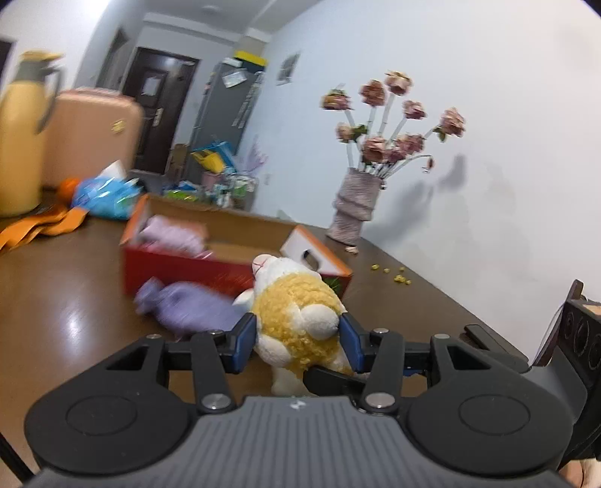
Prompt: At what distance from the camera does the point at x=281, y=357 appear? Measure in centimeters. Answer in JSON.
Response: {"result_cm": 13.9}

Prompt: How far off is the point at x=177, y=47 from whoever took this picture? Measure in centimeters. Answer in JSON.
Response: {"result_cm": 342.4}

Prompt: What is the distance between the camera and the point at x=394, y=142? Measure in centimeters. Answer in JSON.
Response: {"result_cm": 74.0}

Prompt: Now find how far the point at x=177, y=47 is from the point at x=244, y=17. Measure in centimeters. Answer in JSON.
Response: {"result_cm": 141.1}

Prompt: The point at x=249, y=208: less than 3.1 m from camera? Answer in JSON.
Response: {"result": true}

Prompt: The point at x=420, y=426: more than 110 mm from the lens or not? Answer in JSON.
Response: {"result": false}

